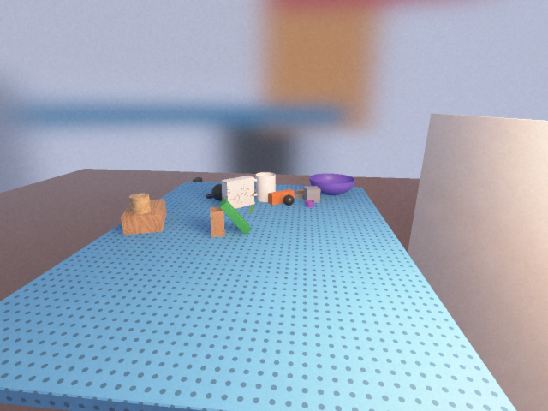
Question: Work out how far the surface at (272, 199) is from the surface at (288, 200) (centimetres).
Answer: 6.3 cm

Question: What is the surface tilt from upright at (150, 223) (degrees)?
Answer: 0°

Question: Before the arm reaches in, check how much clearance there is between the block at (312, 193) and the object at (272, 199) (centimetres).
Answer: 4.4 cm

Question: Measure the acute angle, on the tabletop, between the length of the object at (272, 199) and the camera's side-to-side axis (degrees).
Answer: 34°

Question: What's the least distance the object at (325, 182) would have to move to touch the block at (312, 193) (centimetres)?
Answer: 1.8 cm

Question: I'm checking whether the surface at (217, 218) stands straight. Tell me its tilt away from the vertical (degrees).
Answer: 0°

